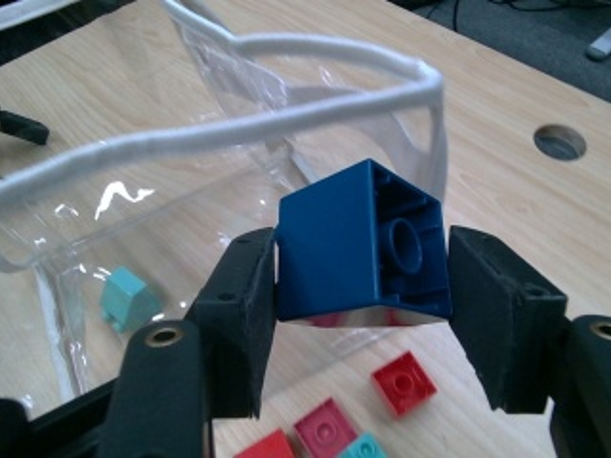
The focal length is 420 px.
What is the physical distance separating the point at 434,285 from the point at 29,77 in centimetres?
56.7

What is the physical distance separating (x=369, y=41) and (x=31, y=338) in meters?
0.452

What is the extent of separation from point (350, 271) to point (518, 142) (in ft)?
1.237

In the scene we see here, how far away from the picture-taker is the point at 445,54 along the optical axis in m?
0.470

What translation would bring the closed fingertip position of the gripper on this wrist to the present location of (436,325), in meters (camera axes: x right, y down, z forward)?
(0.083, 0.065, 0.191)

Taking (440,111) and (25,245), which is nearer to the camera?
(440,111)

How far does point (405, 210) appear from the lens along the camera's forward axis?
0.102 meters

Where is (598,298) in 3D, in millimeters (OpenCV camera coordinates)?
(224, 53, 303)

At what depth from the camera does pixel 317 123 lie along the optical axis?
0.146 m

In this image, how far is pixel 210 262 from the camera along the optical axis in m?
0.346

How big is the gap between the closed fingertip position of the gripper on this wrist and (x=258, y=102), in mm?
150

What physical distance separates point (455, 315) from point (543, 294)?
26mm

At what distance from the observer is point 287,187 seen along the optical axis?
38.3 cm

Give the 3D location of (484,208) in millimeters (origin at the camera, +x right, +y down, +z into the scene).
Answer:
(156, -18, 354)

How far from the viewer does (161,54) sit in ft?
1.656

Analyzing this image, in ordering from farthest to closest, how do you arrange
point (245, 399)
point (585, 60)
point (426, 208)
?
point (585, 60) → point (426, 208) → point (245, 399)

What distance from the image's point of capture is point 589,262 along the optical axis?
1.048ft

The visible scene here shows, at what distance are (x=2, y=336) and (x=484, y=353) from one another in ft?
1.207

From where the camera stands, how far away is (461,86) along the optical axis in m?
0.439

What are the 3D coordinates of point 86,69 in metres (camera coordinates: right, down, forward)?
(-0.256, -0.188, 0.499)

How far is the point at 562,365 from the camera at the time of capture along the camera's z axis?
68mm

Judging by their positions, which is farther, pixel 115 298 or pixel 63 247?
pixel 63 247

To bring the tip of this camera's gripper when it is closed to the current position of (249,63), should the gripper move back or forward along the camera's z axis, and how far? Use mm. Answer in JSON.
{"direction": "forward", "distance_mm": 83}

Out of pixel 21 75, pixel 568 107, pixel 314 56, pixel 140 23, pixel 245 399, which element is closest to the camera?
pixel 245 399

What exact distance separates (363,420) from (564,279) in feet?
0.624

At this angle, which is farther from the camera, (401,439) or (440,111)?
(401,439)

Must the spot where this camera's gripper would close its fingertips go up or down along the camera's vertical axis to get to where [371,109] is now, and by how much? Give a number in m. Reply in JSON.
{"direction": "up", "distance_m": 0.049}
